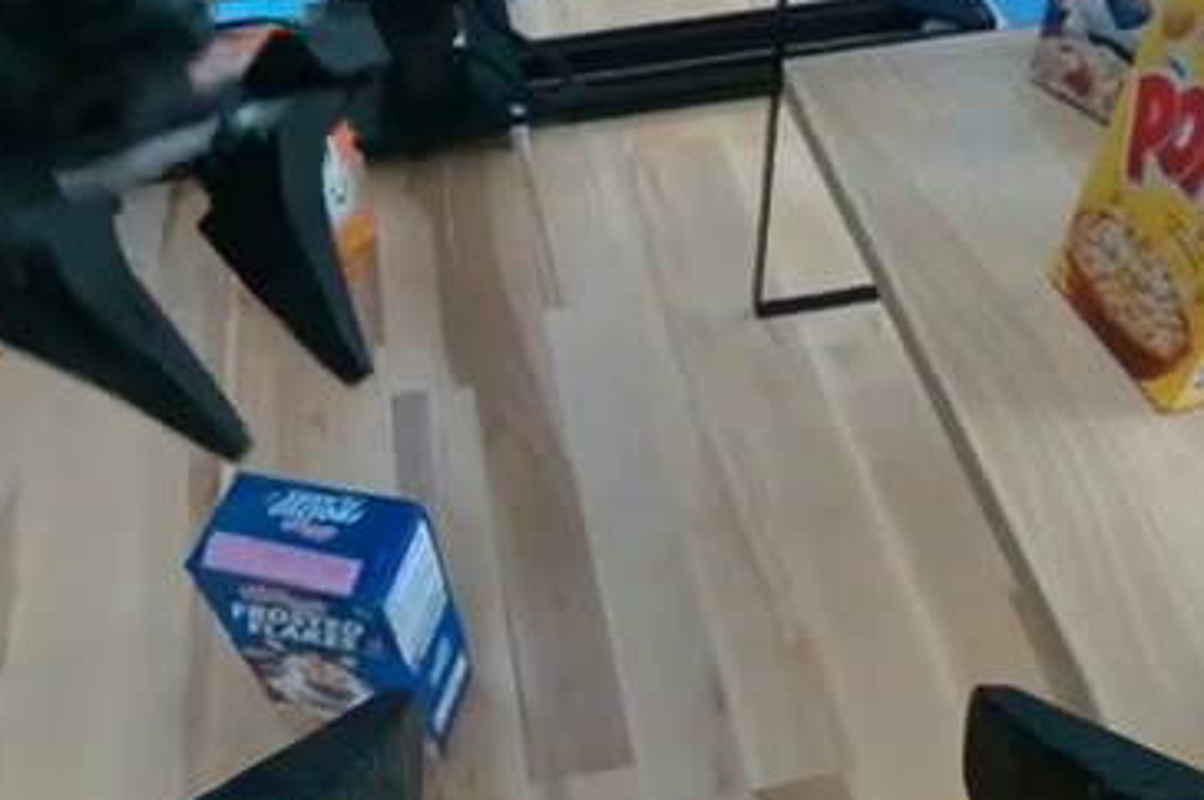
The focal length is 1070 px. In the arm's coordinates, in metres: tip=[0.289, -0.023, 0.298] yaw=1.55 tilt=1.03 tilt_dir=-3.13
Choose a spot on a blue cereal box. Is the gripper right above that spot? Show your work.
Blue cereal box: at (315, 566)
Going straight down, the gripper lands: below the picture
Error right in the picture ≈ -0.116 m
Error up in the picture ≈ 0.159 m
Picture right, in the arm's axes = (cos(yaw), sin(yaw)) = (cos(1.55), sin(1.55)) = (0.021, 1.000)
Picture up, in the arm's axes = (-sin(yaw), cos(yaw)) = (-1.000, 0.021)
Move = error right × picture right + error up × picture up = -0.116 × (0.021, 1.000) + 0.159 × (-1.000, 0.021) = (-0.161, -0.113) m
Goal = tip + move = (0.289, -0.023) + (-0.161, -0.113) = (0.128, -0.136) m
Length of the move = √((-0.161)² + (-0.113)²) = 0.197 m
Lined up (within 0.02 m)? 0.197 ≥ 0.02, so no
